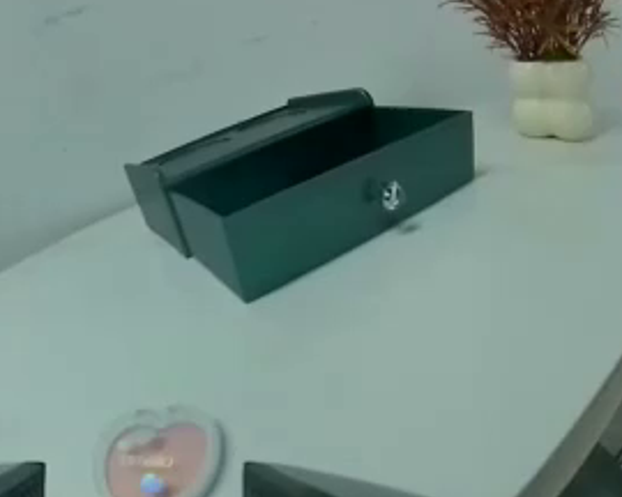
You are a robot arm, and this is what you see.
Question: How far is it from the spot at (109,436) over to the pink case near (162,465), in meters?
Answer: Straight line: 0.033 m.

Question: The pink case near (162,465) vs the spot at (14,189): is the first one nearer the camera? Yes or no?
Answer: yes

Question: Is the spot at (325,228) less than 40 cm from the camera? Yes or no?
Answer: yes

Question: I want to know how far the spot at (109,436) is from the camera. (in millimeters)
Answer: Somewhere near 123 mm.

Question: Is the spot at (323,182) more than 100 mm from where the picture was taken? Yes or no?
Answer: yes

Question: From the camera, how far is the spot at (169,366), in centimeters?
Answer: 17.0 cm from the camera.

